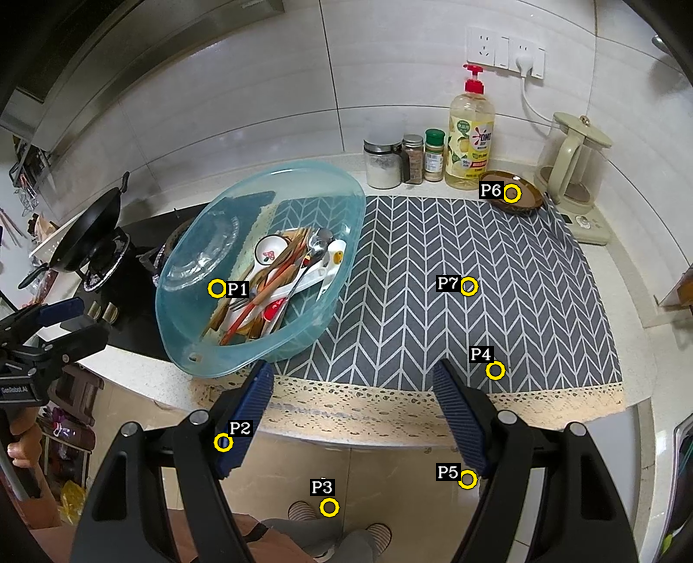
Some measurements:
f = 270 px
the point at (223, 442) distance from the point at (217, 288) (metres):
0.376
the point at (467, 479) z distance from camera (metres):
0.783
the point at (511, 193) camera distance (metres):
0.457
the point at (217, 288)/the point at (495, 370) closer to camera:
point at (495, 370)
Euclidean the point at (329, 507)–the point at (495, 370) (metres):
0.911
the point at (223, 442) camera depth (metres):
0.065
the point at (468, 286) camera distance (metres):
0.352
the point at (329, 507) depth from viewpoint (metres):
0.774
